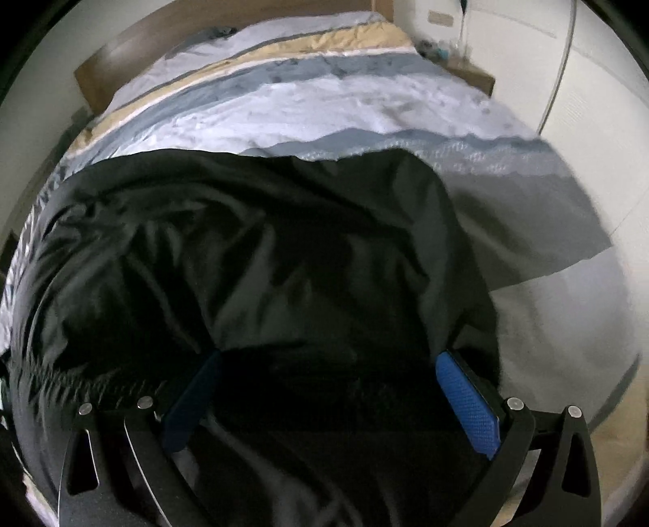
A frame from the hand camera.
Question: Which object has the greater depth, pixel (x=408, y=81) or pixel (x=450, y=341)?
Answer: Looks like pixel (x=408, y=81).

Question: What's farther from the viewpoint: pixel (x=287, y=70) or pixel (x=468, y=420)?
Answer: Farther: pixel (x=287, y=70)

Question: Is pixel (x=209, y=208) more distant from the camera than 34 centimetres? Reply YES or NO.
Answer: NO.

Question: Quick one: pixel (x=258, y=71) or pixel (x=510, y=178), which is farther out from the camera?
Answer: Pixel (x=258, y=71) is the more distant one.

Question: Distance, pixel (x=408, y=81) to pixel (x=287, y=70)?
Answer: 33.2 centimetres or so.

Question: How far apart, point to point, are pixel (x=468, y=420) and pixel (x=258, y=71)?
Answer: ~85.3 centimetres

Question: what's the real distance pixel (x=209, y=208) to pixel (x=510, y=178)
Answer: It comes to 35.2 centimetres.

